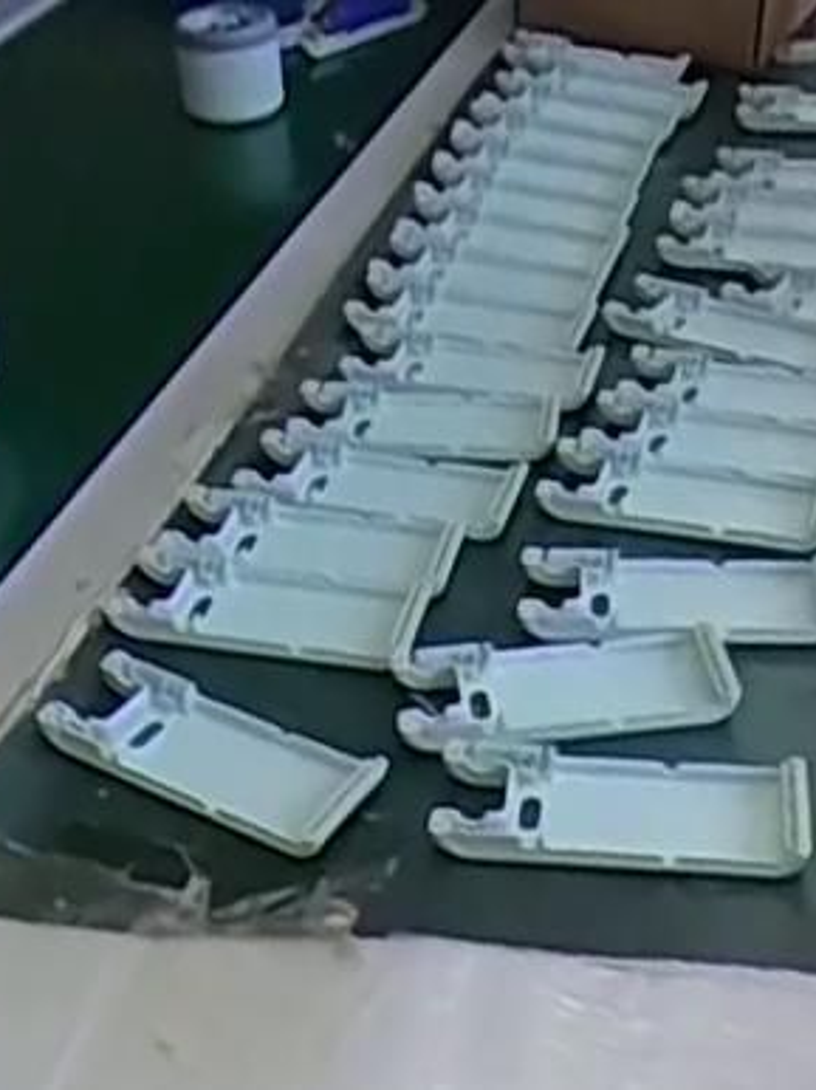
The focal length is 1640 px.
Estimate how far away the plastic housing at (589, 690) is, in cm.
51.7
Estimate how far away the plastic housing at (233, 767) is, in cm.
49.7
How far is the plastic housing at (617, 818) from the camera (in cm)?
47.4
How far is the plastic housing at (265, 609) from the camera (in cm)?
55.6
